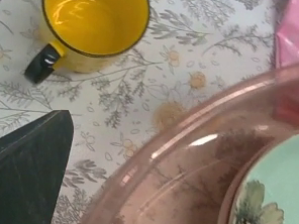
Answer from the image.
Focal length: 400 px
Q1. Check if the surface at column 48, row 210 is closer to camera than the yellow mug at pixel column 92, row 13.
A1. yes

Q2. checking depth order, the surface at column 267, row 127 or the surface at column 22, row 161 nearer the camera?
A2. surface at column 22, row 161

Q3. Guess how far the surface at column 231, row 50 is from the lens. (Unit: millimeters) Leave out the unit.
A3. 454

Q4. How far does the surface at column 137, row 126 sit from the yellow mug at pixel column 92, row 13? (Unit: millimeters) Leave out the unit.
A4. 122

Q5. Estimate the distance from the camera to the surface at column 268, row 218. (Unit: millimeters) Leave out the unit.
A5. 369

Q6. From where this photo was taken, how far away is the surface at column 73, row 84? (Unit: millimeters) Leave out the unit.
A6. 395

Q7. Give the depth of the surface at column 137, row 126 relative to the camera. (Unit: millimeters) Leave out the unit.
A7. 411

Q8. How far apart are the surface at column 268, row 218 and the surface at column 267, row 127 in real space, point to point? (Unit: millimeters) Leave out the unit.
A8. 122

